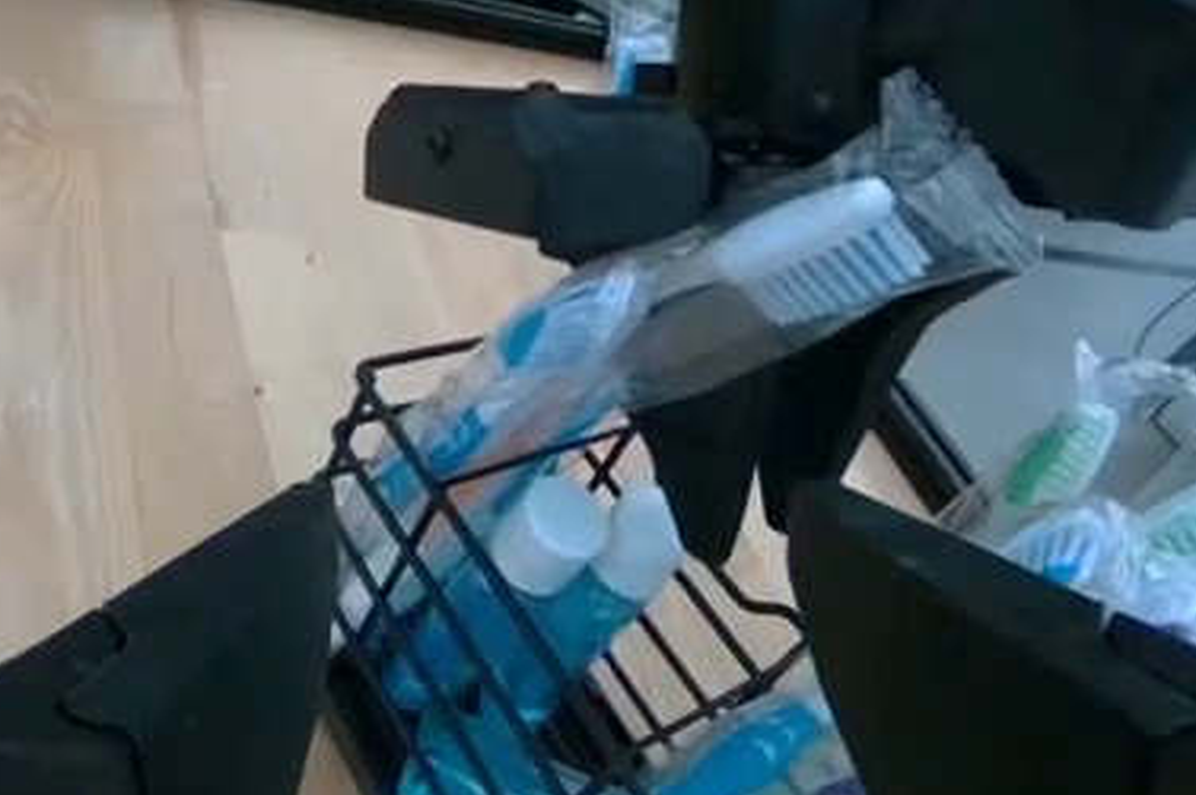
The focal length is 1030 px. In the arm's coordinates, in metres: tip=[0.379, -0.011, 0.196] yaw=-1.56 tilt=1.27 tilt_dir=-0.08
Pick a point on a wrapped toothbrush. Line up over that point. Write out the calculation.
Wrapped toothbrush: pixel (717, 290)
Spot straight below the gripper: below the image
Gap right in the image ~ 0.034 m
Gap up in the image ~ 0.064 m
Image right, in the arm's axes = (cos(yaw), sin(yaw)) = (cos(-1.56), sin(-1.56)) = (0.011, -1.000)
Image up, in the arm's axes = (-sin(yaw), cos(yaw)) = (1.000, 0.011)
Move = gap right * image right + gap up * image up = 0.034 * (0.011, -1.000) + 0.064 * (1.000, 0.011) = (0.064, -0.033) m
Target = tip + move = (0.379, -0.011) + (0.064, -0.033) = (0.443, -0.044) m
Distance to move = sqrt(0.064**2 + (-0.033)**2) = 0.072 m
Lined up before the move (within 0.02 m)? 0.072 >= 0.02, so no
